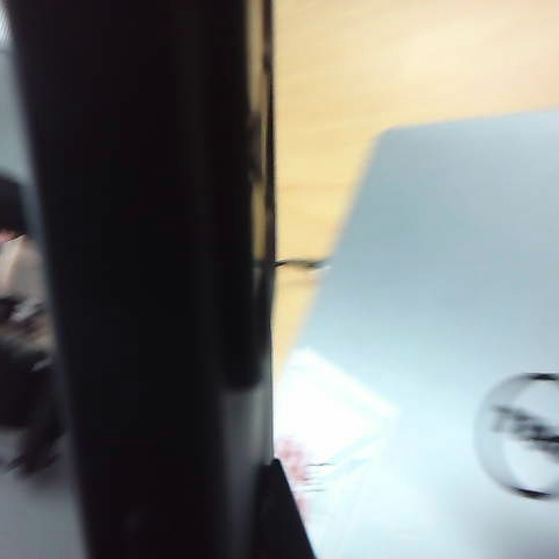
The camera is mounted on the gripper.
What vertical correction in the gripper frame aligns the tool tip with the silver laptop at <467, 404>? Down by 6.2 cm.
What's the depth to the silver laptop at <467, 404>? Approx. 19.8 cm.
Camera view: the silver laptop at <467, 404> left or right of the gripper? Right.
